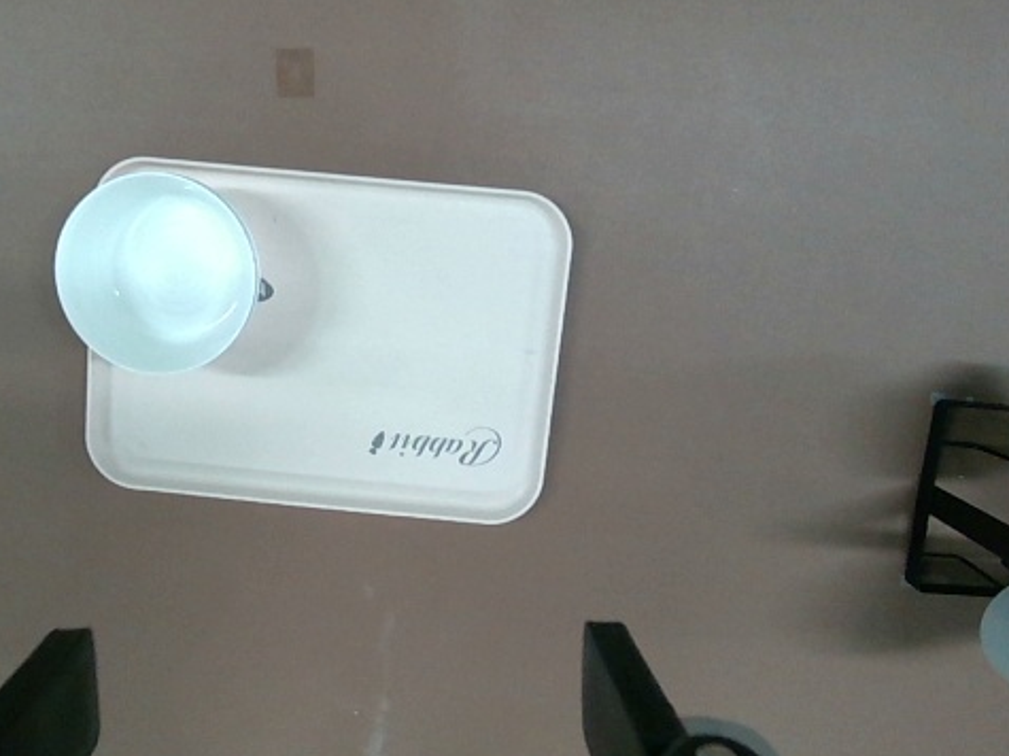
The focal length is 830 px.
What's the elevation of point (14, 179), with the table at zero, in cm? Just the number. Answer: 0.0
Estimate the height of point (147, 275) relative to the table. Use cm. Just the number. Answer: 1.7
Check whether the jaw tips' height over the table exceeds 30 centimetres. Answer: yes
